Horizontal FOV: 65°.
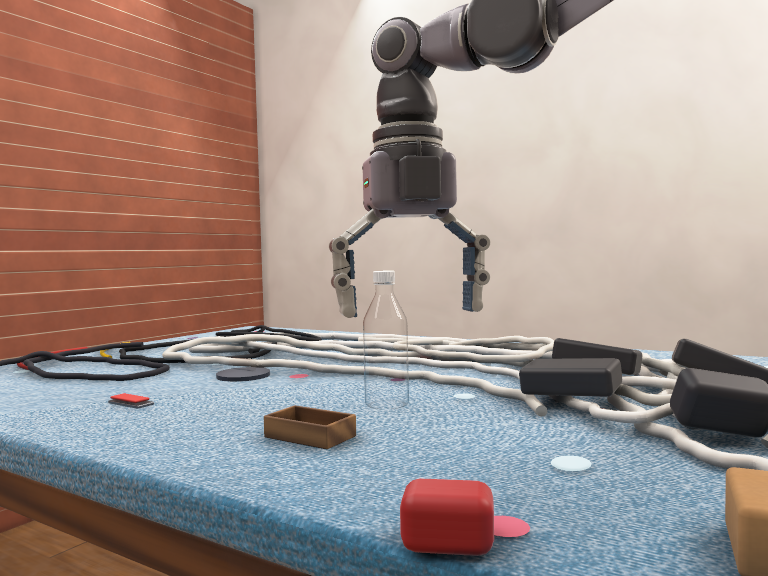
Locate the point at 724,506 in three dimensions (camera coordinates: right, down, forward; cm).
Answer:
(29.4, 18.9, 51.8)

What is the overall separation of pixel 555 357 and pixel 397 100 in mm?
604

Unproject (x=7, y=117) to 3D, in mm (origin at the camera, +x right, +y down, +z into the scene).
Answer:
(-1396, -632, 2221)

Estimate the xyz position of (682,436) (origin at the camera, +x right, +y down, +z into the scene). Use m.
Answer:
(0.330, 0.164, 0.663)

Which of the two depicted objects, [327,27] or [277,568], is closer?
[277,568]

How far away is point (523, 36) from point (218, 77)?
9.604 ft

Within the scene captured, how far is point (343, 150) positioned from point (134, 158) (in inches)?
38.44

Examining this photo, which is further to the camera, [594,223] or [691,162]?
[594,223]

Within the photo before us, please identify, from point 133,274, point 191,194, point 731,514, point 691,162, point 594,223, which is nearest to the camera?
point 731,514

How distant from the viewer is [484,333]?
8.724ft

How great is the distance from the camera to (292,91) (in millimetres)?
3163

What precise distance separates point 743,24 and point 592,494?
7.072 ft

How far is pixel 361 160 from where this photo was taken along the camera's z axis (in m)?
2.955

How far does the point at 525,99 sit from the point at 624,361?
1821mm

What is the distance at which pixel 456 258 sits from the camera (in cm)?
271.1

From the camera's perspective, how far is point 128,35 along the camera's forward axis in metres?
2.639

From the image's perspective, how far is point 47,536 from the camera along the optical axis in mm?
2179

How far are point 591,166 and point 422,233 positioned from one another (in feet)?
2.631

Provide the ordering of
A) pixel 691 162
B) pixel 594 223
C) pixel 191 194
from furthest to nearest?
pixel 191 194
pixel 594 223
pixel 691 162

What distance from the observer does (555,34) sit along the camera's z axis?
1.550 ft

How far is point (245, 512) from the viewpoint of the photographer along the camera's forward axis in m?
0.544

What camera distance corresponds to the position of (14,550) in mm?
2079

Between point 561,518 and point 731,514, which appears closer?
point 731,514
